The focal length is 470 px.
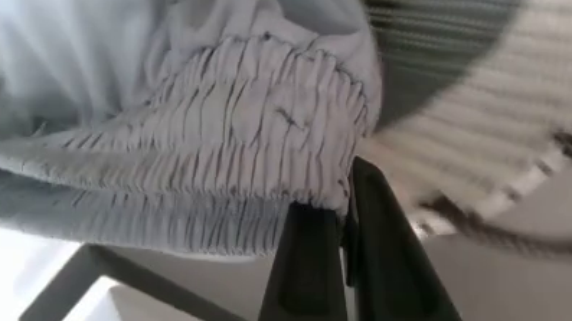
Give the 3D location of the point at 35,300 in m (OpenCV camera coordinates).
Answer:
(-0.346, 0.193, 0.635)

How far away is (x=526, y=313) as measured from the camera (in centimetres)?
81.3

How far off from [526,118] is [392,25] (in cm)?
27.2

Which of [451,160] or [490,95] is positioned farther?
[490,95]

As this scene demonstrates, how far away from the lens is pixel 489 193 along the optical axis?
293 millimetres

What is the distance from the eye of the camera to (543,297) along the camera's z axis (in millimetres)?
807

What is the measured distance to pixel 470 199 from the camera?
0.951 feet

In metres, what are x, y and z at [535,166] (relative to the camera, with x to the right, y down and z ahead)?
(0.171, 0.004, 0.312)

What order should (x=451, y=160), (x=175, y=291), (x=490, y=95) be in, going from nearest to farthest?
(x=451, y=160) < (x=490, y=95) < (x=175, y=291)

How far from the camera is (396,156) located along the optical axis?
0.36m

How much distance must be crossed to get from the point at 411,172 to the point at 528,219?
0.66m

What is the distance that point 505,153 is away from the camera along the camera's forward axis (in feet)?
1.10

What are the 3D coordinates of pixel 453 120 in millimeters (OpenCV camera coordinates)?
(145, -35, 401)

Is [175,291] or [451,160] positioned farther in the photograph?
[175,291]

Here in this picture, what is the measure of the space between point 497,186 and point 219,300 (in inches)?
23.42

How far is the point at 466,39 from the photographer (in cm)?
51.6

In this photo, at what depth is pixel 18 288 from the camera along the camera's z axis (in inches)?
24.42

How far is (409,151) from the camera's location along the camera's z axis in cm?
36.0

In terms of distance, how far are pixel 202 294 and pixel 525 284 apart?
588 mm

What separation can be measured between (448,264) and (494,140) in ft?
2.11

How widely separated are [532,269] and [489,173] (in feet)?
2.10

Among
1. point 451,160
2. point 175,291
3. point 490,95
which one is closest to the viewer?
point 451,160
